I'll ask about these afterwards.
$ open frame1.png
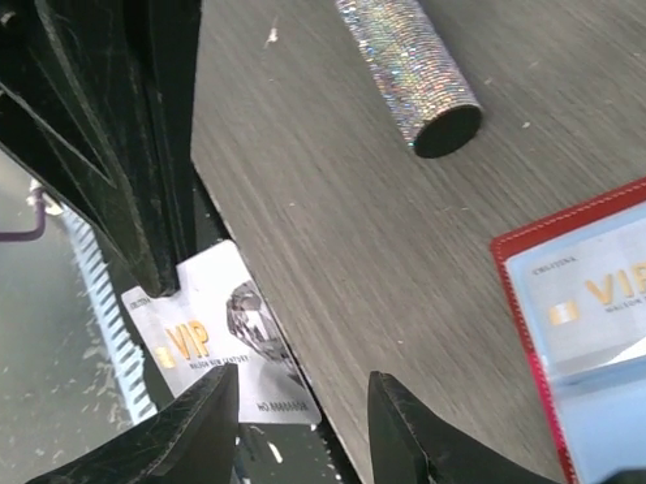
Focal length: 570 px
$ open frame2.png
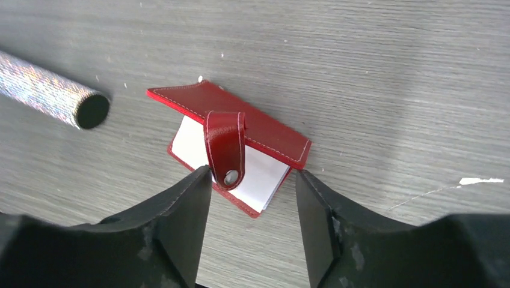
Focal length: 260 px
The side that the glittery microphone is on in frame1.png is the right.
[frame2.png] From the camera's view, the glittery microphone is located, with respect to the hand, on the left.
